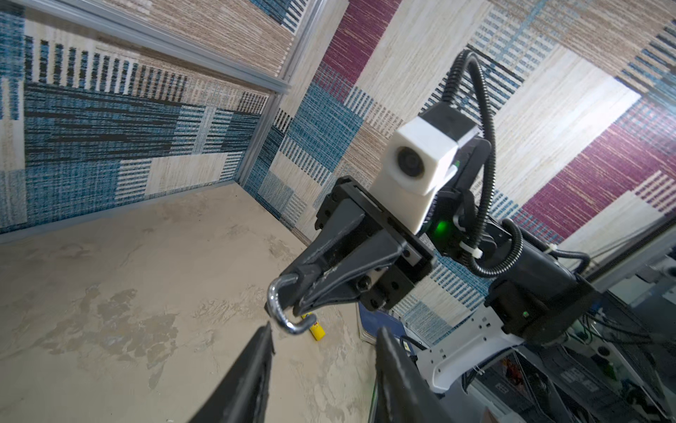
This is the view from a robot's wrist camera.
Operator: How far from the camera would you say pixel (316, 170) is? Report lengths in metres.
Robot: approx. 0.835 m
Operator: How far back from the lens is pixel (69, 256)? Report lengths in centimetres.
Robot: approx. 43.1 cm
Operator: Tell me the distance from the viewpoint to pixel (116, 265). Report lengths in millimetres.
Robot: approx. 461 mm
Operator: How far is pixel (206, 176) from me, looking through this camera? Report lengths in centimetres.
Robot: approx. 79.4 cm
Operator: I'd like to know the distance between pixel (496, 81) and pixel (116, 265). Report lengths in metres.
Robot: approx. 0.931 m
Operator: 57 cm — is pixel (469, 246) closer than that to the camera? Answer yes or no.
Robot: yes
